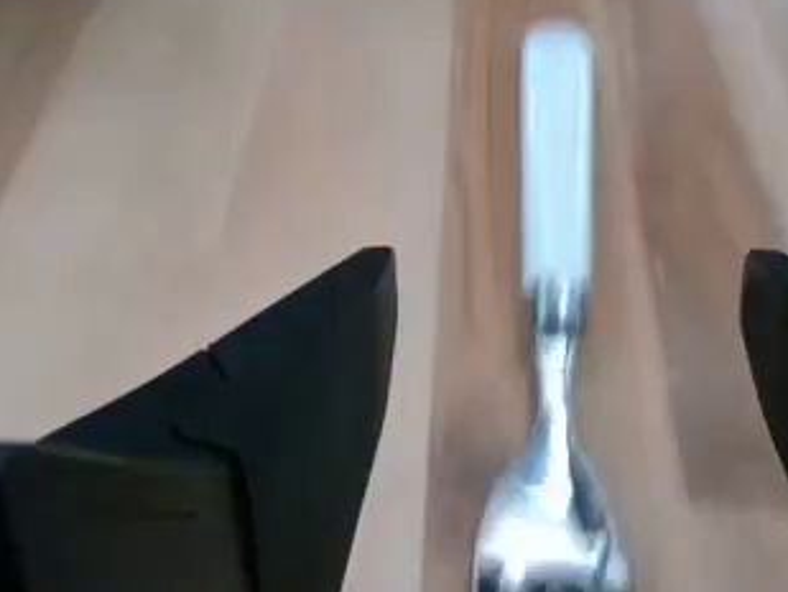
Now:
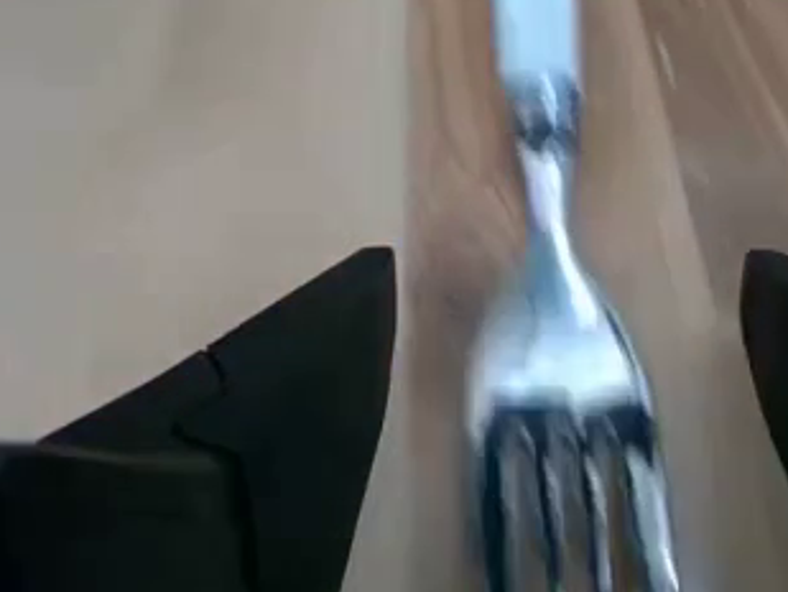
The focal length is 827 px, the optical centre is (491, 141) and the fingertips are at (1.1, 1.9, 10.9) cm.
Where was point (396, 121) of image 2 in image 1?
[430, 302]
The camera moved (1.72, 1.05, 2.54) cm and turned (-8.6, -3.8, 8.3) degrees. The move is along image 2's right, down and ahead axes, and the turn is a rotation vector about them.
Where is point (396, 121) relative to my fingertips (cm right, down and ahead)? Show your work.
Same point in image 1: (430, 302)
Lens distortion: small
Without the rotation = (430, 302) rotated by (8.6, 3.8, -8.3) degrees = (500, 179)
Parallax in x = 500 - 396 = 104 px
Pixels from centre = 500 - 491 = 9 px
Depth = (focal length × move right - pixels from centre × move ahead) / parallax = (827 × 1.72 - 9 × 2.54) / 104 = (1422.44 - 22.86) / 104 = 1399.58 / 104 = 13.5 cm
Right of the camera = (x - centre x) × depth / focal length = (396 - 491) × 13.5 / 827 = -1.6 cm
Down from the camera = (y - centre y) × depth / focal length = (121 - 141) × 13.5 / 827 = -0.3 cm
Offset = (right, down, depth) - fingertips = (-1.6, -0.3, 13.5) - (1.1, 1.9, 10.9) = (-2.7, -2.2, 2.6) cm
Would closing now pinch that exact spot? no
